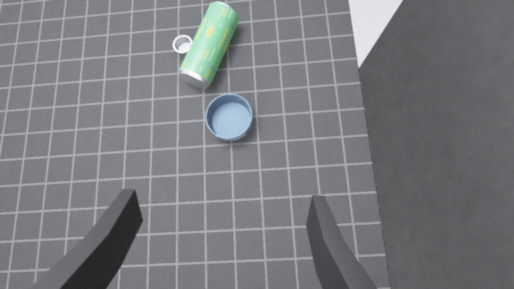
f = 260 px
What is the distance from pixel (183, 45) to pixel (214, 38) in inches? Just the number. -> 3.3
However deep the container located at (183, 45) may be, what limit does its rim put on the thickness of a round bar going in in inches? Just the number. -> 1.1
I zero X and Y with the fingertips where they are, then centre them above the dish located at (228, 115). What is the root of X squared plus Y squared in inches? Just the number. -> 5.4
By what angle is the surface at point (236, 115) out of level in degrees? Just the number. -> 0
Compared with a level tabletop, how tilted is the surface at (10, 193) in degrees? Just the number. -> 0
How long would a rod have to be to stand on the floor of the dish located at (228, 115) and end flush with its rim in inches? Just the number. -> 1.1
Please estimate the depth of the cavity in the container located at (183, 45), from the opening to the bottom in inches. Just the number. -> 0.6
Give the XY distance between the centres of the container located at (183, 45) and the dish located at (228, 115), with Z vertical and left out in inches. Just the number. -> 6.2
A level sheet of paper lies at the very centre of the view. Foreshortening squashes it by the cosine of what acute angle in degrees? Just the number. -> 12
